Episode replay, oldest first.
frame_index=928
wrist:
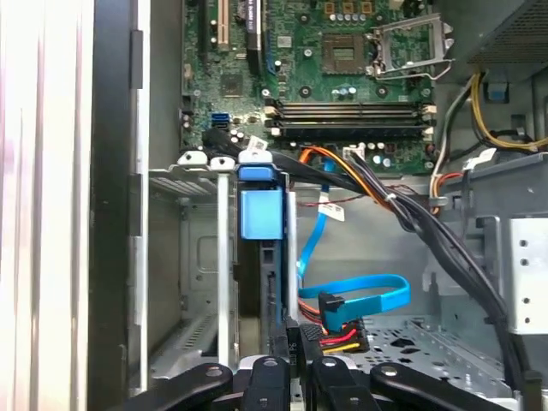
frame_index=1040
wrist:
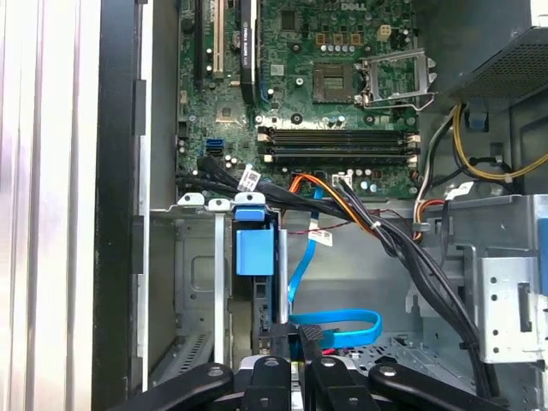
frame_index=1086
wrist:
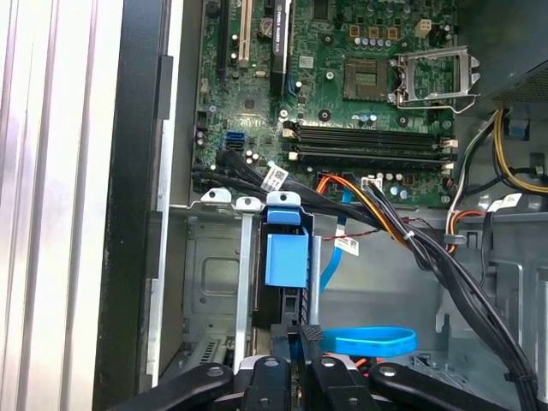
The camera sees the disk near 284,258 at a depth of 170 millimetres.
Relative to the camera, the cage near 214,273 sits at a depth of 322 millimetres.
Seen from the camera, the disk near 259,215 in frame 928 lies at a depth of 182 millimetres.
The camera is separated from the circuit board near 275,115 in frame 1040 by 344 millimetres.
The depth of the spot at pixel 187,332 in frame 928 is 267 millimetres.
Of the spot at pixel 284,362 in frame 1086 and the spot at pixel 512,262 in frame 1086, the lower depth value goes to the spot at pixel 284,362 in frame 1086.
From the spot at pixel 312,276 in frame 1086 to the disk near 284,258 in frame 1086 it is 22 millimetres.
